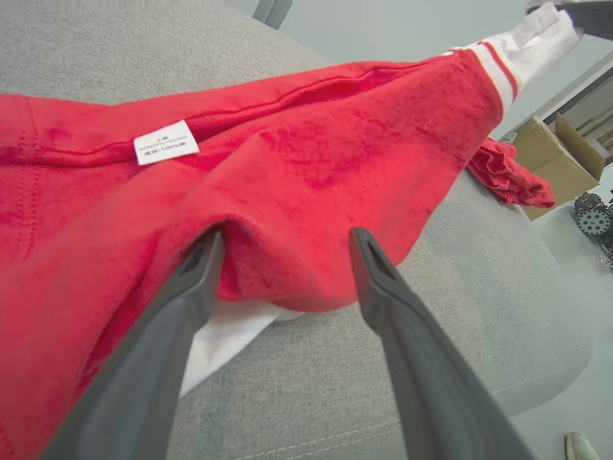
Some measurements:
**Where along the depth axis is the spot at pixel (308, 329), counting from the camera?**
about 18.5 centimetres

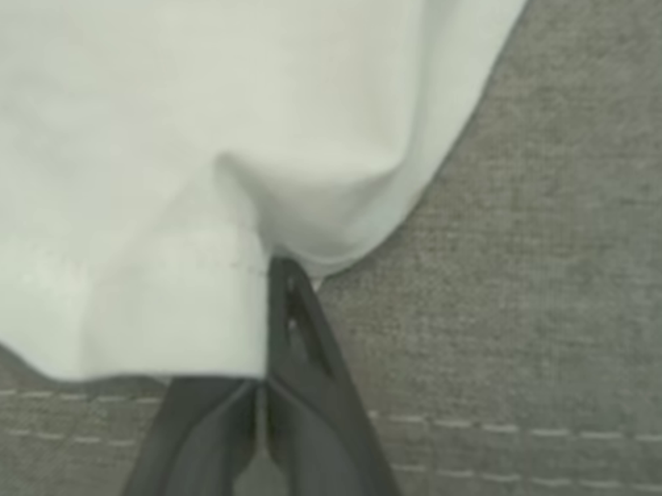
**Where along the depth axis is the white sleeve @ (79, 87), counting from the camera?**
about 8.8 centimetres

